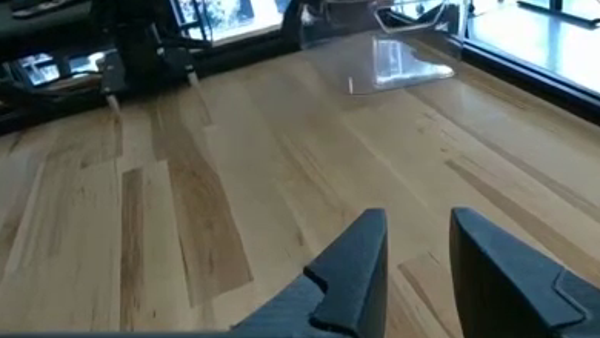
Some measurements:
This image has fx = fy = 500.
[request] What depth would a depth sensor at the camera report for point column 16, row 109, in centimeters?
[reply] 72.5 centimeters
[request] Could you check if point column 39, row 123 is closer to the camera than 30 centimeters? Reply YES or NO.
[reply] NO
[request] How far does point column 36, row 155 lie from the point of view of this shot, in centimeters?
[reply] 62.6 centimeters
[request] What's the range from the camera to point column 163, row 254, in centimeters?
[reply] 40.6 centimeters
